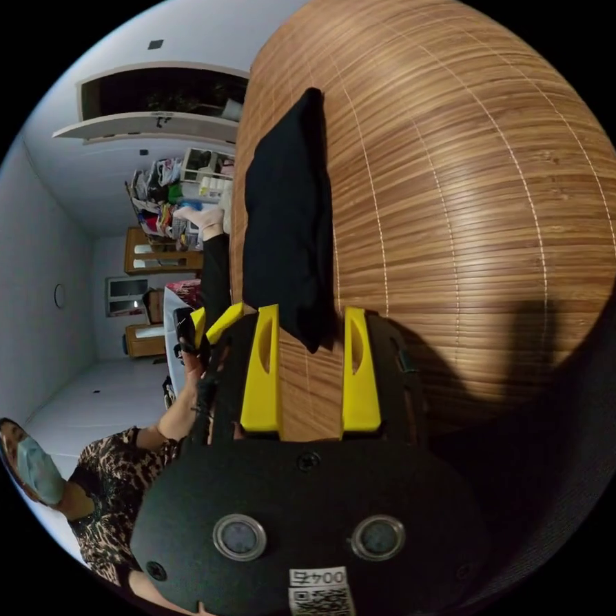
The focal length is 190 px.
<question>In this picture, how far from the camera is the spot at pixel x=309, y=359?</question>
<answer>Approximately 0.287 m.</answer>
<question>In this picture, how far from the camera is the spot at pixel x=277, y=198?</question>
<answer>Approximately 0.275 m.</answer>
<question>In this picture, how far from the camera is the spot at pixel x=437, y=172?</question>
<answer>Approximately 0.118 m.</answer>
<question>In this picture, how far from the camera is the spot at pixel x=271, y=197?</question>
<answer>Approximately 0.287 m.</answer>
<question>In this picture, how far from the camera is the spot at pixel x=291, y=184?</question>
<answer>Approximately 0.242 m.</answer>
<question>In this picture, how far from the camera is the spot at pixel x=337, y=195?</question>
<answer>Approximately 0.213 m.</answer>
